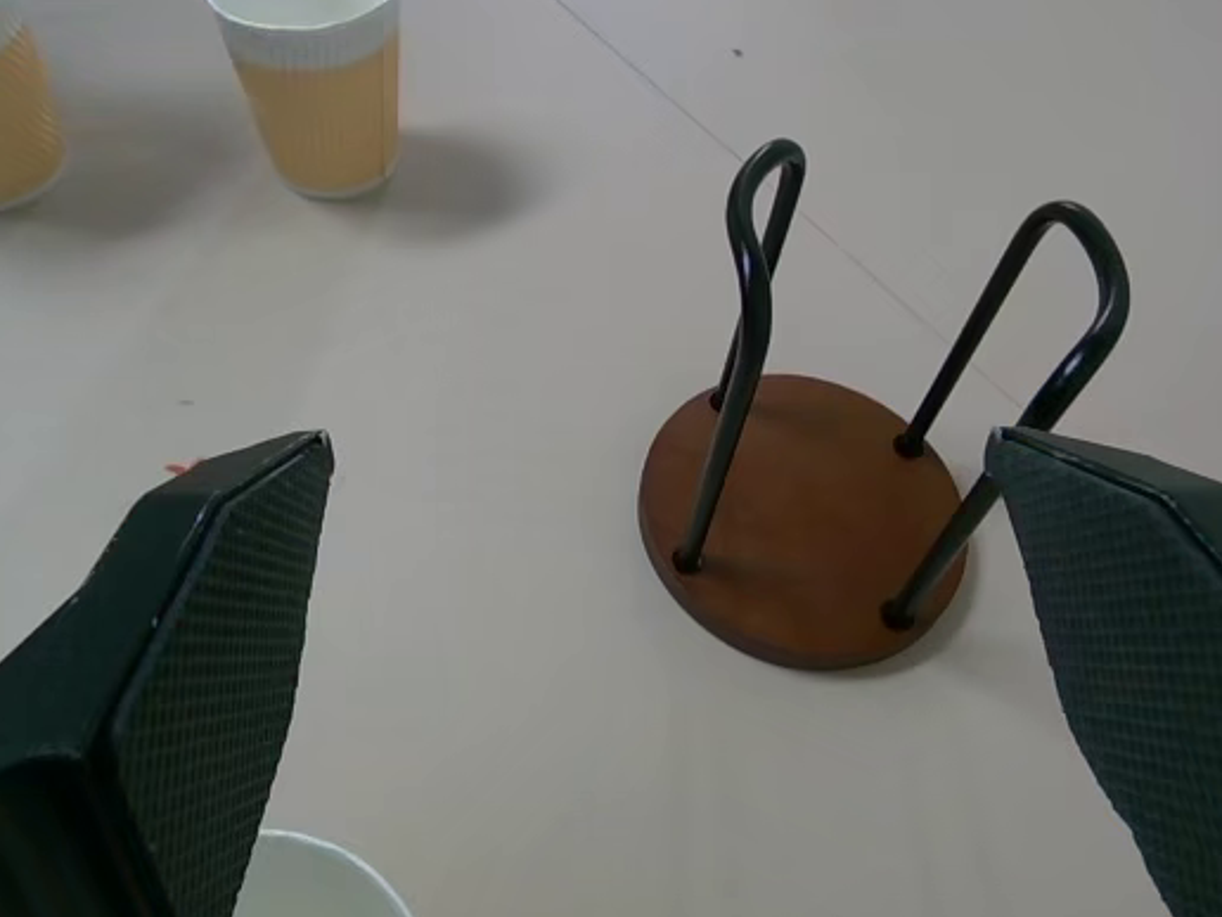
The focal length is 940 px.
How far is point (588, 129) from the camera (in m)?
0.438
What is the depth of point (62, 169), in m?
0.402
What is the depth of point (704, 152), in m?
0.431
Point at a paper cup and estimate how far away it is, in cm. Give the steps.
Pixel: (301, 1)
Edge pixels: (235, 63), (396, 63)
Span in pixels = 396 - 235 = 161 px
Real span ≈ 5.9 cm
Depth = focal length * real span / span in pixels = 940 * 5.9 / 161 = 34.4 cm
